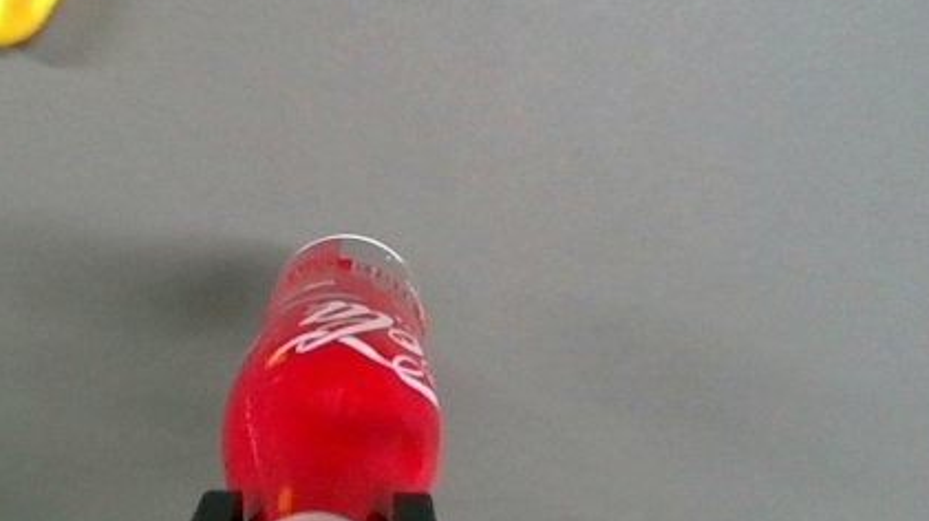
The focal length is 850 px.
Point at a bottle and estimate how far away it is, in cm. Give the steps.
Pixel: (332, 433)
Edges: (234, 489), (415, 490)
Span in pixels = √((415 - 234)² + (490 - 489)²) = 181 px
Real span ≈ 3.2 cm
Depth = focal length · real span / span in pixels = 850 · 3.2 / 181 = 15.0 cm
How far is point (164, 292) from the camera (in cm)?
46.0
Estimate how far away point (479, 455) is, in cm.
48.7
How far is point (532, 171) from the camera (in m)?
0.45
